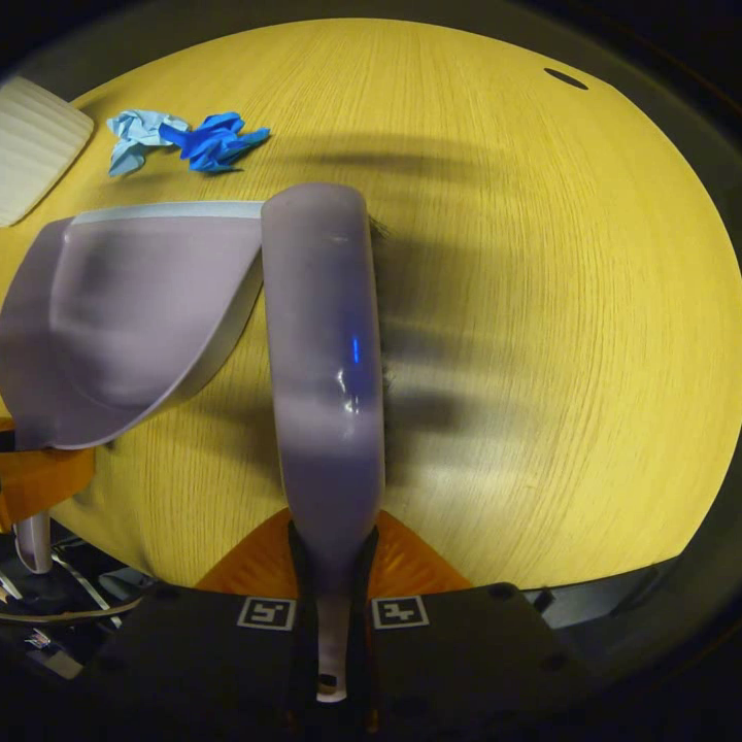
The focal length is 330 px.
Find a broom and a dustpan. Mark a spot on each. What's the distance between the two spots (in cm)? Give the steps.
Broom: at (322, 360), depth ≈ 9.6 cm
Dustpan: at (125, 308), depth ≈ 18.1 cm
Difference in the image plane ≈ 13.6 cm
Depth difference = 18.1 − 9.6 = 8.5 cm
Distance = √(difference in the image plane² + depth difference²) = √(13.6² + 8.5²) = 16.0 cm
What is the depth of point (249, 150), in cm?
16.2
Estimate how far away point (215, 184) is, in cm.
16.7
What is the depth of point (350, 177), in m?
0.150
